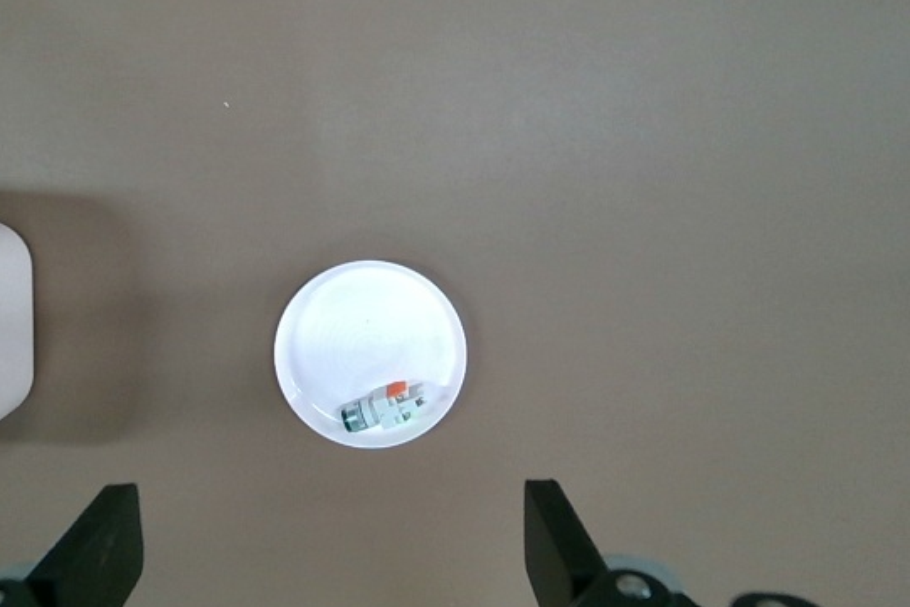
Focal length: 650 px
width across the plate - 18.5 cm
